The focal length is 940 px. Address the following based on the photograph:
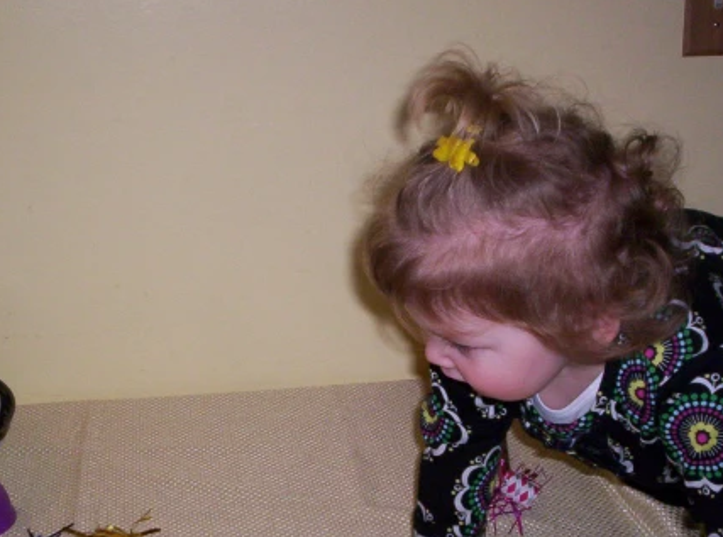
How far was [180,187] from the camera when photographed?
1.06 metres

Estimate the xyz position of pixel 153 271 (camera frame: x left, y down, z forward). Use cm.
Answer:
(24, 0, 109)

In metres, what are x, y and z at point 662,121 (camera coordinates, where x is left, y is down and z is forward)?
(-0.35, -0.17, 1.12)

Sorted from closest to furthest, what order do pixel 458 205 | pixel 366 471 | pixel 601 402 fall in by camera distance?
pixel 458 205 < pixel 601 402 < pixel 366 471

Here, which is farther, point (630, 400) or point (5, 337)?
point (5, 337)

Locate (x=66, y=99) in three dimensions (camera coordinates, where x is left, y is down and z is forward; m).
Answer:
(0.32, -0.18, 1.01)

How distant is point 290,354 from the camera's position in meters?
1.16

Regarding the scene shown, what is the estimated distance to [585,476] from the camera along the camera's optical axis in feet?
3.20

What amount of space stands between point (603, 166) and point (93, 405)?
694mm

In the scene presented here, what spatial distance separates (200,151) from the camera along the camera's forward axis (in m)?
1.05

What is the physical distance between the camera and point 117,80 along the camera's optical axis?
101 centimetres

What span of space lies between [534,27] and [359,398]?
47 cm

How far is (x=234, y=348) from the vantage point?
1.14 m

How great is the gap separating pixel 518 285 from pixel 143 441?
537mm

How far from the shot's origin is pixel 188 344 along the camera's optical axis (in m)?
1.13

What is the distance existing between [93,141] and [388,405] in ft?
1.48

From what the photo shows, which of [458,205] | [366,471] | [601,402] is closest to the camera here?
[458,205]

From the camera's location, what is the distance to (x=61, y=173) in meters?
1.03

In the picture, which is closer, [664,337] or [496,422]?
[664,337]

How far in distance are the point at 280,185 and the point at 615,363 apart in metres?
0.47

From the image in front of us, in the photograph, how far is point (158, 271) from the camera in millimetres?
1090

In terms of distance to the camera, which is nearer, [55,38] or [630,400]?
[630,400]

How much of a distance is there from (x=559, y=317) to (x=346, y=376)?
539mm
